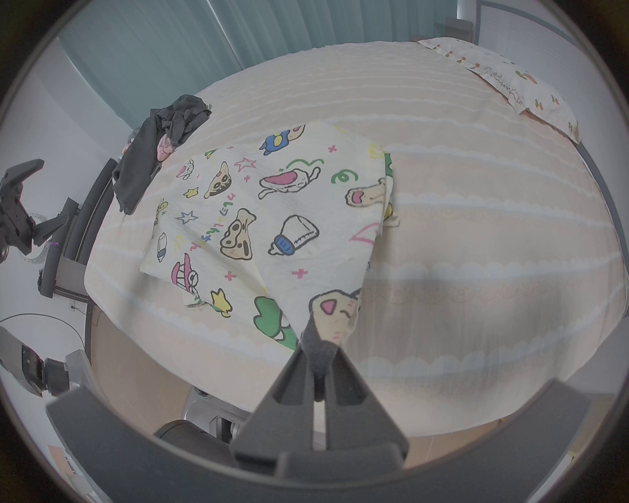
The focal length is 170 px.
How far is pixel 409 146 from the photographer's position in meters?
0.18

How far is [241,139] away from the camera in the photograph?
26.6 cm

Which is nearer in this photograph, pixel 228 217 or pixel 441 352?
pixel 441 352

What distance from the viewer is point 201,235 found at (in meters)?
0.15

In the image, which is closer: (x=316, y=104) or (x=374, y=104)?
(x=374, y=104)

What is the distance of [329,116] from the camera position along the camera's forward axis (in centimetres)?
23.0

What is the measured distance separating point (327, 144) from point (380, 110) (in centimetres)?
18.1

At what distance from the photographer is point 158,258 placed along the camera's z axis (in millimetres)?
147

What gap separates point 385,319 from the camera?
12.2 centimetres

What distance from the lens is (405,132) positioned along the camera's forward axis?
18.5 centimetres

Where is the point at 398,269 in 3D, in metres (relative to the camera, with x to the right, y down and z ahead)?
(0.070, 0.014, 0.133)

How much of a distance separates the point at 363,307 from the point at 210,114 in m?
0.69

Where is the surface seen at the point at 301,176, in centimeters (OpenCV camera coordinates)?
(-1.1, -6.5, 13.9)

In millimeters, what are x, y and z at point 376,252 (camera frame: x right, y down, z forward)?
(54, 1, 142)

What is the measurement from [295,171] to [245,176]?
55mm

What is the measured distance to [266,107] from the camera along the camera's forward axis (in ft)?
0.99

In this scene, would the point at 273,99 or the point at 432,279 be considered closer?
the point at 432,279

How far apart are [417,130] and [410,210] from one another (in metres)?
0.14

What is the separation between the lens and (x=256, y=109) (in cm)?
31.2

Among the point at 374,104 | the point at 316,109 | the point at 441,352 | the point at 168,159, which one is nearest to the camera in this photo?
the point at 441,352

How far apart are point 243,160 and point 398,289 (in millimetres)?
198

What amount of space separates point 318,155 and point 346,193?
0.152 feet

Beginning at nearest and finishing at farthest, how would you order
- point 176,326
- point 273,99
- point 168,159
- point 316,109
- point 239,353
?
point 239,353 < point 176,326 < point 316,109 < point 273,99 < point 168,159
